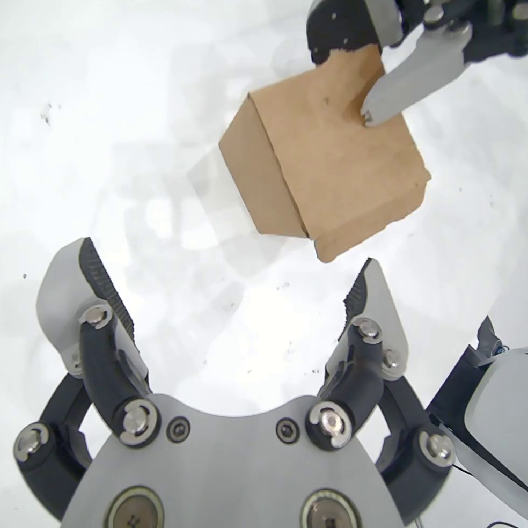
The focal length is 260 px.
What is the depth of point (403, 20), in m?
0.14
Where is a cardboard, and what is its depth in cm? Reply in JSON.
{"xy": [309, 170], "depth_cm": 13.0}
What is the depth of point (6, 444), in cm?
18.0
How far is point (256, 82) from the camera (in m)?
0.20
